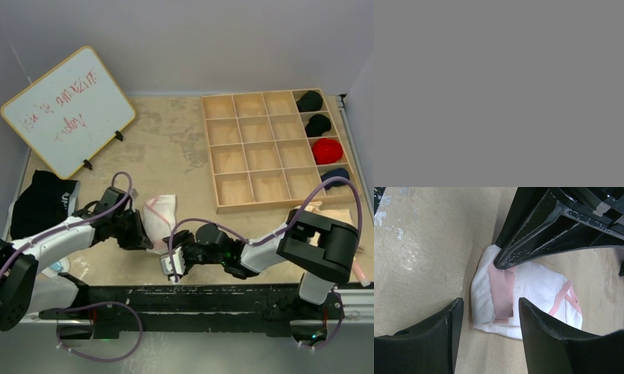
> Determine whether point x=464, y=309 is positioned at a distance of less than 0.1 metres from the camera. (Y/N)
N
> between point x=582, y=328 and the underwear at pixel x=527, y=292 which is further from camera
Tell me briefly.
I'd go with point x=582, y=328.
> Estimate how far point x=582, y=328 lies from the underwear at pixel x=527, y=292 in the physical scene. Tell me briefly.
roughly 0.162 metres
> please estimate depth for point x=395, y=262
Tell me briefly.
Somewhere near 0.123 metres.
